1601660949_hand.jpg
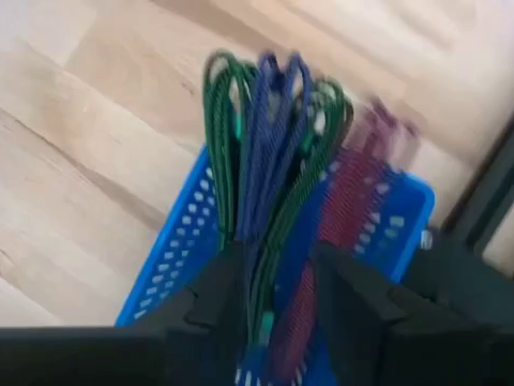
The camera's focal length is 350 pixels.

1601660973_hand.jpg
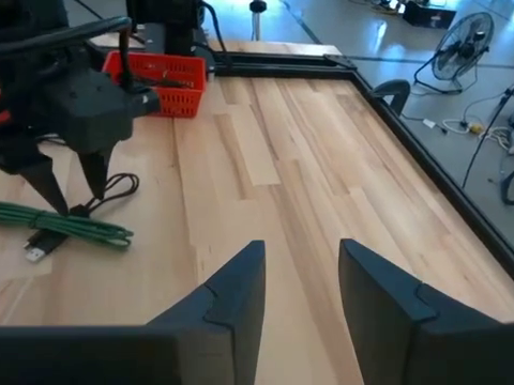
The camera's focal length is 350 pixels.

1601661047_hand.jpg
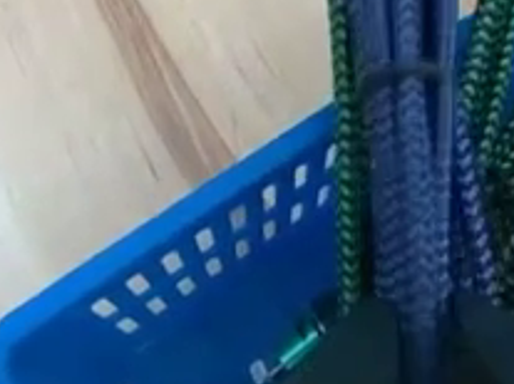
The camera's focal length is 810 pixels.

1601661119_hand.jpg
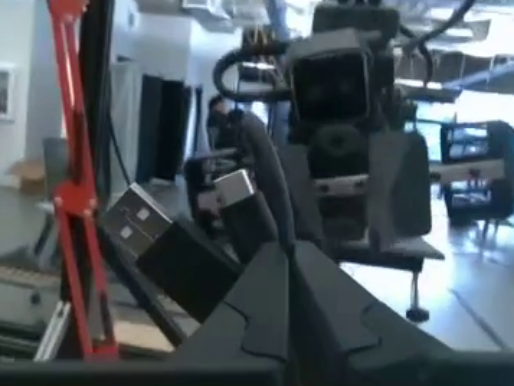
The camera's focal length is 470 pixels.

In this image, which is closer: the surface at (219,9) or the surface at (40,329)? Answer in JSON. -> {"answer": "surface at (40,329)"}
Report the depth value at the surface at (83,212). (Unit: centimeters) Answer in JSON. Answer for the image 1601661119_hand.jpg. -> {"answer_cm": 55}
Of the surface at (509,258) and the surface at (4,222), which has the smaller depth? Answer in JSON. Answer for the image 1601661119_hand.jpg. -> {"answer": "surface at (4,222)"}
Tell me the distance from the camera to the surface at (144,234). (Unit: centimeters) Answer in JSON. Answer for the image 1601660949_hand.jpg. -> {"answer_cm": 22}
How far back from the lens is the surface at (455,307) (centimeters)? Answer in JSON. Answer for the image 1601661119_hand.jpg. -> {"answer_cm": 373}
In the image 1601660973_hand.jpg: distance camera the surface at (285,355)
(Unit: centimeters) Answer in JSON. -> {"answer_cm": 32}
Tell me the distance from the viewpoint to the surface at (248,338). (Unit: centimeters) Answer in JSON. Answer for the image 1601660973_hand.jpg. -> {"answer_cm": 7}
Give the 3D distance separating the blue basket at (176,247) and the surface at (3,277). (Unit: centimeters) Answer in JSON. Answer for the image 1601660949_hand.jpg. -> {"answer_cm": 13}
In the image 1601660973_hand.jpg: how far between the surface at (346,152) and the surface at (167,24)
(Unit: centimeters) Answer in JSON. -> {"answer_cm": 38}
